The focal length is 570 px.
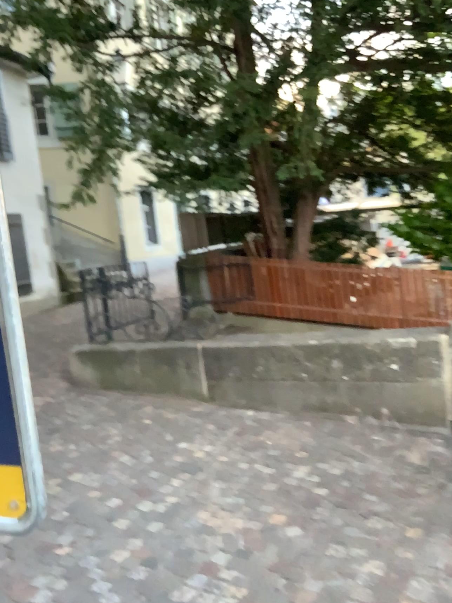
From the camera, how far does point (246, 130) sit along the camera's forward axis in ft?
15.3

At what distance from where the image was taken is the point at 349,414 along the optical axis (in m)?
4.57

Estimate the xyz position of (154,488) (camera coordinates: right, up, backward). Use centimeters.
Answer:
(-46, -119, -364)

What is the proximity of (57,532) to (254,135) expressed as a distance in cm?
325

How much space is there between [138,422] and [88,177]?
2124 millimetres

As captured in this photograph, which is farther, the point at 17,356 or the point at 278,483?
the point at 278,483

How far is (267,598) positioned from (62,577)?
101 centimetres

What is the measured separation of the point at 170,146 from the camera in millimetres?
4821

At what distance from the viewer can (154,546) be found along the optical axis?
2.95 m

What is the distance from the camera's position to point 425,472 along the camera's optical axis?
358 cm

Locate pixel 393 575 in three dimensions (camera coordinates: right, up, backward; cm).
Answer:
(74, -121, -250)

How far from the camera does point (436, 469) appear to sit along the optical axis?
11.8 ft

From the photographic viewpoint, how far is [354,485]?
3469 millimetres

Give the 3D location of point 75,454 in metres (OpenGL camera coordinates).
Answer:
(-1.14, -1.16, -4.34)

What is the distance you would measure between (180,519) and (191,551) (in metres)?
0.35

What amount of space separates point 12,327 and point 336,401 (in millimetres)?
3963

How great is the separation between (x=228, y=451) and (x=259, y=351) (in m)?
1.02

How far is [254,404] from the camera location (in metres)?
4.98

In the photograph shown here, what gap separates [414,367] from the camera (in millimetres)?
4253
